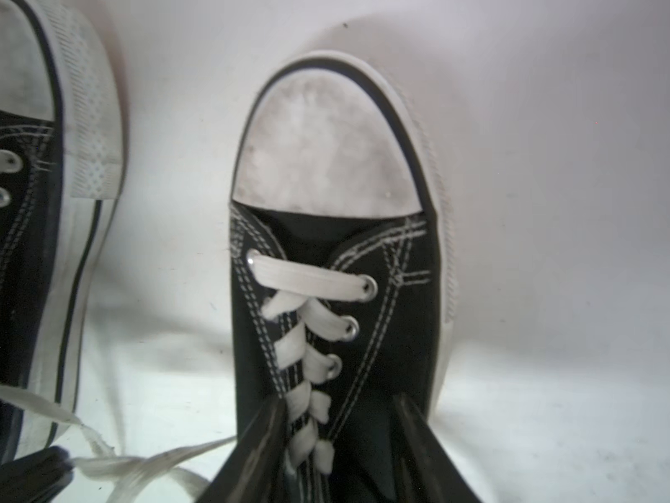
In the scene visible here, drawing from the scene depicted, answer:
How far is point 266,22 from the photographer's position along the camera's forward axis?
0.125m

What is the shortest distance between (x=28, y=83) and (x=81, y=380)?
16.2 centimetres

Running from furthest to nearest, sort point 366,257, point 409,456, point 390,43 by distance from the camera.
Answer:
point 390,43, point 366,257, point 409,456

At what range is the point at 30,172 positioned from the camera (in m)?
0.133

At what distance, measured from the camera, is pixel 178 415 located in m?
0.164

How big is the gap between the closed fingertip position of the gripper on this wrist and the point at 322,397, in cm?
0.6

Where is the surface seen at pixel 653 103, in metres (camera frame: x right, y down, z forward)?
(0.108, -0.047, 0.095)

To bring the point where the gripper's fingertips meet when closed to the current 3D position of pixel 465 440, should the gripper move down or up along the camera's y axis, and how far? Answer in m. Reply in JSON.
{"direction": "down", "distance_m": 0.025}

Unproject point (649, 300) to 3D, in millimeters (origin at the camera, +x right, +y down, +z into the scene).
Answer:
(112, 16, 101)

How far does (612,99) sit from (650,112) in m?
0.012

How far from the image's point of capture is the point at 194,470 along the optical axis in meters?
0.163

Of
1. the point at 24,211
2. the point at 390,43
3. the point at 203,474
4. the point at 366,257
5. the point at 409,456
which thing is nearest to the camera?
the point at 409,456

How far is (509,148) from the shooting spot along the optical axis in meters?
0.106

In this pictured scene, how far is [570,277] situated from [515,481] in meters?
0.082

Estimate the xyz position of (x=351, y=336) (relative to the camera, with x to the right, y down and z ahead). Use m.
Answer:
(0.005, 0.026, 0.094)

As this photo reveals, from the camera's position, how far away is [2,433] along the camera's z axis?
0.515ft

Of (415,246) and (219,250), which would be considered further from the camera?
(219,250)

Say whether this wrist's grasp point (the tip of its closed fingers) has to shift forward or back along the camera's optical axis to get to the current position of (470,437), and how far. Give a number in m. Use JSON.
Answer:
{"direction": "forward", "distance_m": 0.025}

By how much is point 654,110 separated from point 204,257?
19.0 cm

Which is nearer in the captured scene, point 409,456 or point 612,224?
point 409,456

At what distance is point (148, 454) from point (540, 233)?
0.237 metres

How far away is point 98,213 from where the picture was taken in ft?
0.498

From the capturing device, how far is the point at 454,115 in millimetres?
109

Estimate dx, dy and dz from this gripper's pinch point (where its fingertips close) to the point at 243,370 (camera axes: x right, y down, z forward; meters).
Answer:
(-0.034, -0.009, 0.010)

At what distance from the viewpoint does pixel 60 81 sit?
0.126 meters
